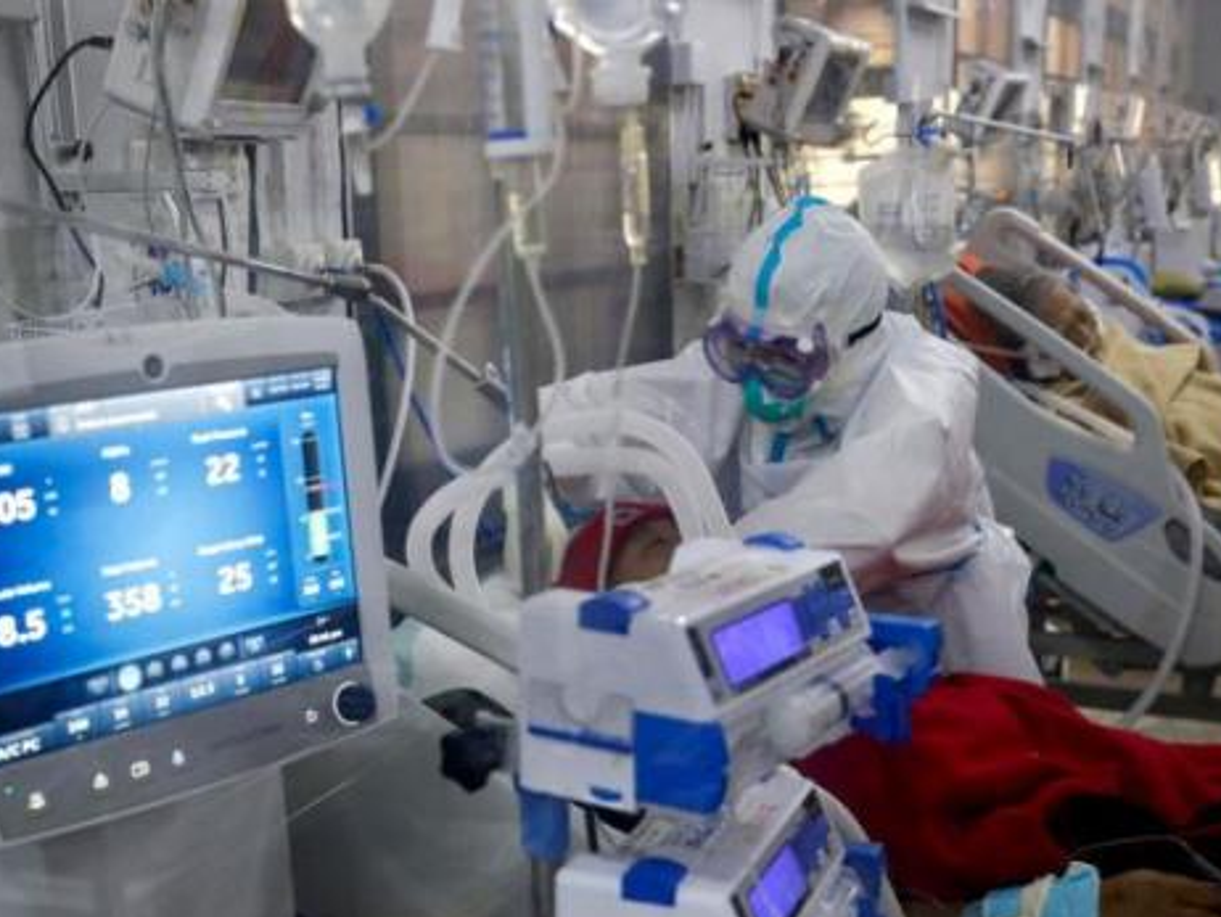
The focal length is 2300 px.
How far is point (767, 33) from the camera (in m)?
4.00
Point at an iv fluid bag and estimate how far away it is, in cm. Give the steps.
Pixel: (913, 212)
Opposite edges: (902, 149), (921, 281)
Apparent size = √((921 − 902)² + (281 − 149)²) = 133 px
True size ≈ 19.4 cm
Distance = focal length × true size ÷ apparent size = 2300 × 19.4 ÷ 133 = 335.5 cm
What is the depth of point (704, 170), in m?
3.73
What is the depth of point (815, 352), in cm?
249.3
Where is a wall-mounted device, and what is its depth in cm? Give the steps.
Pixel: (807, 83)
Opposite edges: (770, 133), (839, 33)
Apparent size = √((839 − 770)² + (133 − 33)²) = 121 px
True size ≈ 20.6 cm
Distance = focal length × true size ÷ apparent size = 2300 × 20.6 ÷ 121 = 391.6 cm
